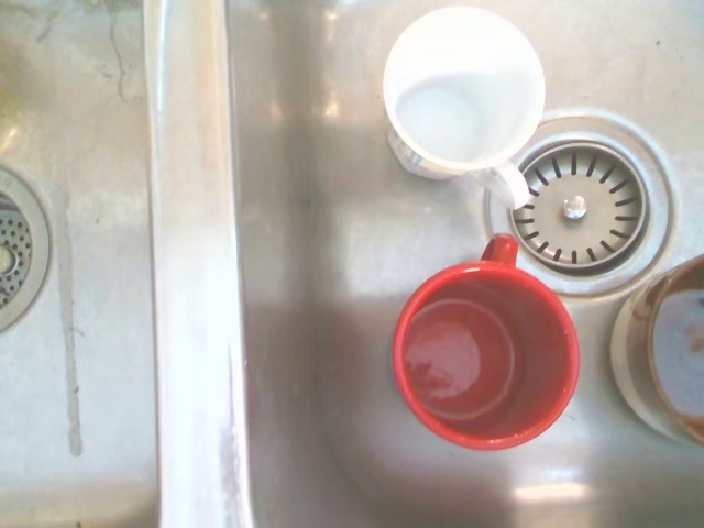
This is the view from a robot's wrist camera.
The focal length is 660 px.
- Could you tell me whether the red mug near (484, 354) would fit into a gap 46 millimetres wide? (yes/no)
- No.
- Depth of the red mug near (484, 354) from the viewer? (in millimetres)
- Maybe 418 millimetres.
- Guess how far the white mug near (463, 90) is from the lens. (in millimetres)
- The depth is 411 millimetres.
